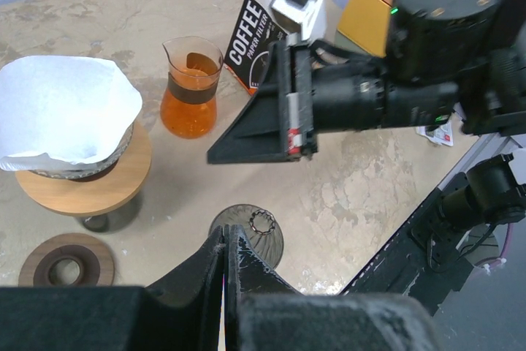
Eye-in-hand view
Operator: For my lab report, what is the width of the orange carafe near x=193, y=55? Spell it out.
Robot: Six centimetres.
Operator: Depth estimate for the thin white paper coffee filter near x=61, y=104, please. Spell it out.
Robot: Twenty-six centimetres.
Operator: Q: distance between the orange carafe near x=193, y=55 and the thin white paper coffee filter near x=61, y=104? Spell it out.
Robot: Twenty-two centimetres.
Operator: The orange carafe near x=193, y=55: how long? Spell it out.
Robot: Fifteen centimetres.
